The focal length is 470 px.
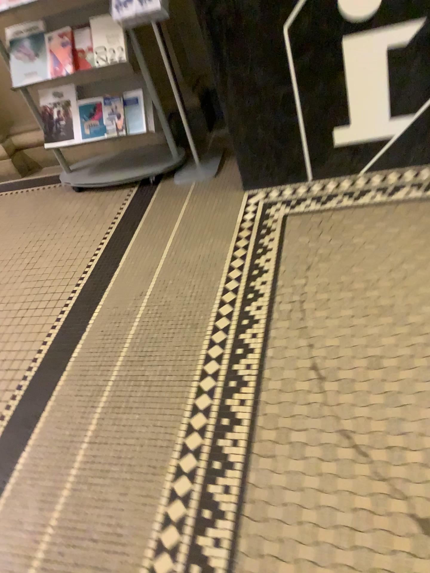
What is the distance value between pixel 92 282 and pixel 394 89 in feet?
4.61

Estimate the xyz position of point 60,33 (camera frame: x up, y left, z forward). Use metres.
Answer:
(1.14, 0.71, 2.19)

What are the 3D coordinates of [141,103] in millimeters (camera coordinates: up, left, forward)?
(877, 359, 2336)

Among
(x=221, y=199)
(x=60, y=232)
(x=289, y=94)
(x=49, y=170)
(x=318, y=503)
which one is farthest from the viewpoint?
(x=49, y=170)

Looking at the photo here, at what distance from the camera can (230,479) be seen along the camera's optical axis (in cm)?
120

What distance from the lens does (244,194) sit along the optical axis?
83.8 inches

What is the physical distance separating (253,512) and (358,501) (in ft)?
0.81

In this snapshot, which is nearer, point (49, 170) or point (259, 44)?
point (259, 44)

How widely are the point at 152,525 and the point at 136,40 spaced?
90.9 inches

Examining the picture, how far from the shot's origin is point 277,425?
127 centimetres

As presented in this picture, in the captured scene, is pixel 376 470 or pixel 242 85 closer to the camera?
pixel 376 470

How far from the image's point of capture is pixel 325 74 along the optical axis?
1776mm

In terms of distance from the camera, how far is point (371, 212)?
178 cm

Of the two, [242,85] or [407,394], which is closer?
[407,394]

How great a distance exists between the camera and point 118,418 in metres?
1.44

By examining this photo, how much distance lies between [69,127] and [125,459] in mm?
1766

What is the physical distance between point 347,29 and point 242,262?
0.89 meters

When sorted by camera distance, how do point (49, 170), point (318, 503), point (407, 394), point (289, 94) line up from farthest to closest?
point (49, 170), point (289, 94), point (407, 394), point (318, 503)

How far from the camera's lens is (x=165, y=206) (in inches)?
89.1

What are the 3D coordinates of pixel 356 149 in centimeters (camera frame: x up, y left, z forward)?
(54, -59, 197)

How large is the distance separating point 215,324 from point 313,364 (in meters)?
0.38

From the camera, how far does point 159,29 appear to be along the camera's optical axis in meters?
2.40

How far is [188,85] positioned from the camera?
2.72 meters
